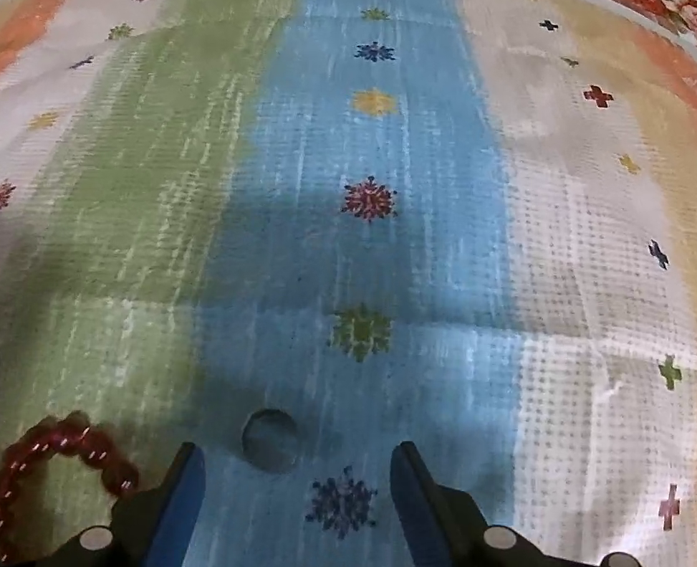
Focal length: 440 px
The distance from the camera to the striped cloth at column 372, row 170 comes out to 18.7 centimeters.
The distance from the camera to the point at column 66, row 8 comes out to 28.5 centimeters.
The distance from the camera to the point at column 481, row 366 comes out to 14.9 centimeters.
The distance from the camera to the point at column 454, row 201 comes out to 18.2 centimeters.
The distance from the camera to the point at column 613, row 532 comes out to 12.2 centimeters.
